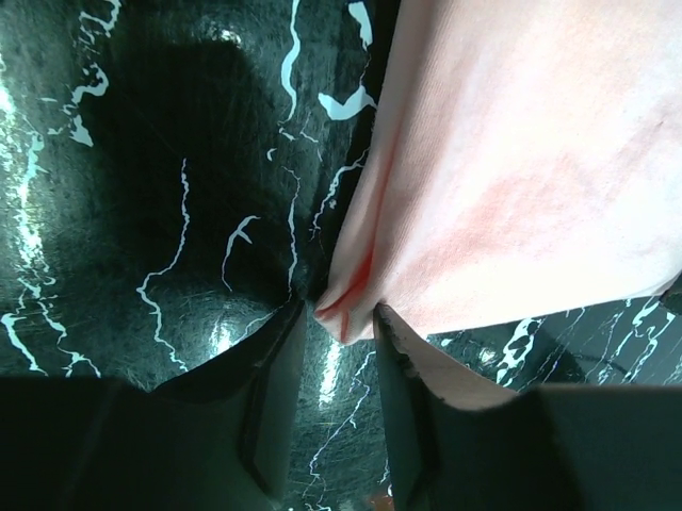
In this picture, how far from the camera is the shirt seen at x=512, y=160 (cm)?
13.5 cm

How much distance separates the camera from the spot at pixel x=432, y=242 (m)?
0.135 m

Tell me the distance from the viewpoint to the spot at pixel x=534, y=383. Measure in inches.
11.1 in

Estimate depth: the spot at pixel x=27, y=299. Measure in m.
0.109 m

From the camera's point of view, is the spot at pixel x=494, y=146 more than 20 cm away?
No

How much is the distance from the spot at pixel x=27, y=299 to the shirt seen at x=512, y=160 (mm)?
148 mm

